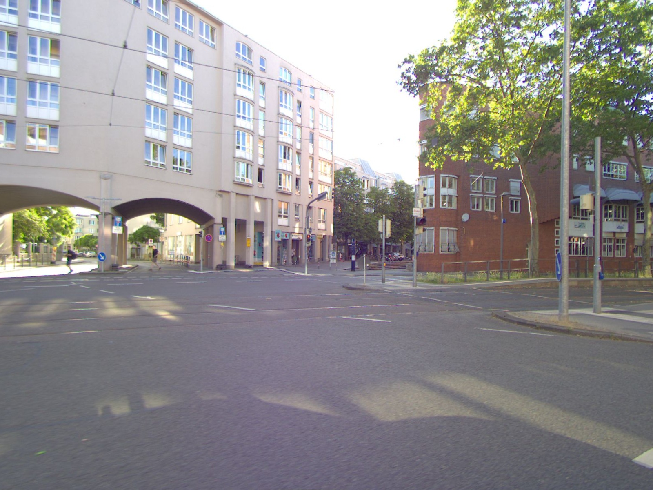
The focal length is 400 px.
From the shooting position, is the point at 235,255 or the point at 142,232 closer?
the point at 235,255

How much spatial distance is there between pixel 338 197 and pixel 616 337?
51.6 meters

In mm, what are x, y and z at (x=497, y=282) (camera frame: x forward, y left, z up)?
(19264, -8032, -1691)

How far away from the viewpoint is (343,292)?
45.1 ft

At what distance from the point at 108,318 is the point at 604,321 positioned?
10.2 metres

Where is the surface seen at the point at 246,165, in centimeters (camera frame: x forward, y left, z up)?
(3672, 741, 700)

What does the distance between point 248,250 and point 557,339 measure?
32208 millimetres

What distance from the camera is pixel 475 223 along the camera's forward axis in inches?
1592

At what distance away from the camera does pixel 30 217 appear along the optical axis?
38.8m

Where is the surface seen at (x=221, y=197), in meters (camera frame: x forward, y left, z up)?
(34.95, 9.19, 3.97)

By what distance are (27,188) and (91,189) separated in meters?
6.76

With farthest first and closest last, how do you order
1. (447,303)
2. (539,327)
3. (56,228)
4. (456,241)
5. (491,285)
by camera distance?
(56,228)
(456,241)
(491,285)
(447,303)
(539,327)

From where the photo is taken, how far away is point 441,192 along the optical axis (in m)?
39.0

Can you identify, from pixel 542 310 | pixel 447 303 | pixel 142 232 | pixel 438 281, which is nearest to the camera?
pixel 542 310

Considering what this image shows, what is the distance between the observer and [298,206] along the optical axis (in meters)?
43.6

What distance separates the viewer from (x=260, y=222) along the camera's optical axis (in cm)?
4094

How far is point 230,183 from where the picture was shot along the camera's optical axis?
35307mm

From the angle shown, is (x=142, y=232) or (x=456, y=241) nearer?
(x=456, y=241)

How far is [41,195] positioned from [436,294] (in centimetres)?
3310

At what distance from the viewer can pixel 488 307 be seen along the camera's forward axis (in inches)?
413

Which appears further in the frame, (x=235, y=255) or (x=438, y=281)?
(x=235, y=255)

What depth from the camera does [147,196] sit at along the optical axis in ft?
101

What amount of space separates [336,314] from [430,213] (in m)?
32.0
